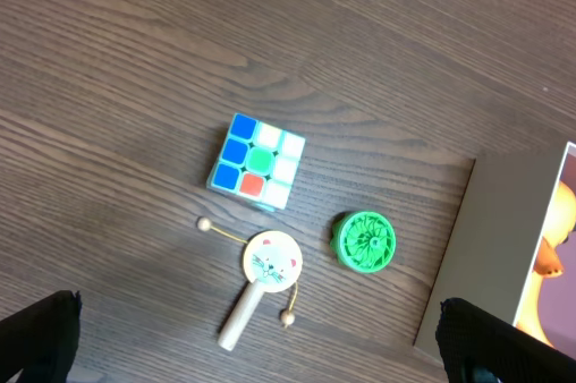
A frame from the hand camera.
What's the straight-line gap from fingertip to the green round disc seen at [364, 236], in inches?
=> 9.1 inches
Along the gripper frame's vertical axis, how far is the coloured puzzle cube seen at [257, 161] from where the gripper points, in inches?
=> 1.2 inches down
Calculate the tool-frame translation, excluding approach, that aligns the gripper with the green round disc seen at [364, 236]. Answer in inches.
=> 3.4 inches right, 4.2 inches down
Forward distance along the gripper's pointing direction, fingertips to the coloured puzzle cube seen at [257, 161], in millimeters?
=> 171 millimeters
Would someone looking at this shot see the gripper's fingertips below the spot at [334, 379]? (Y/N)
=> N
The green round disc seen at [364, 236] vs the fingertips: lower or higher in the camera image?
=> higher
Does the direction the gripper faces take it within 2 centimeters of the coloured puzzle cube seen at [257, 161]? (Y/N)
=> N
